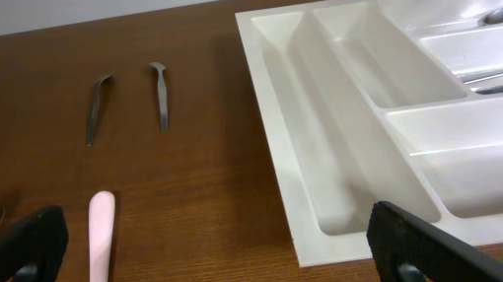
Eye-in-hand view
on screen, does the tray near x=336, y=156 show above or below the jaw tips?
In the 2D image, the tray near x=336, y=156 is above the jaw tips.
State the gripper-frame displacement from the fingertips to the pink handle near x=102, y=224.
For the jaws to reach the pink handle near x=102, y=224, they need to travel 9.6 cm to the left, 12.8 cm down and 12.0 cm forward.
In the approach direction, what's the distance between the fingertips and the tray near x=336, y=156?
To be level with the tray near x=336, y=156, the gripper must still advance 17.3 cm.
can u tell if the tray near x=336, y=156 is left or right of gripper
Relative to my fingers, the tray near x=336, y=156 is on my right.
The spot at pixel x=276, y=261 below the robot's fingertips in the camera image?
Yes.
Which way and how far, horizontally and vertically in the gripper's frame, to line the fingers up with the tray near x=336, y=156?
The sideways and vertical offset from the gripper's axis to the tray near x=336, y=156 is 10.7 cm to the right and 9.7 cm down.
